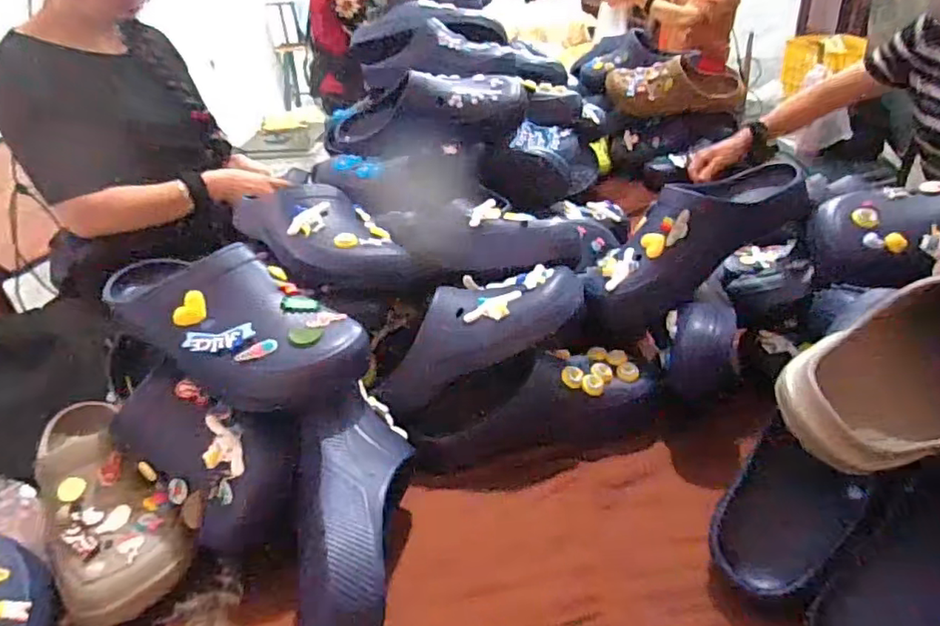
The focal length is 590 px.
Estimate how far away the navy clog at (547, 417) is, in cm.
63.2
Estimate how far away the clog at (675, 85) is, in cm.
130.6
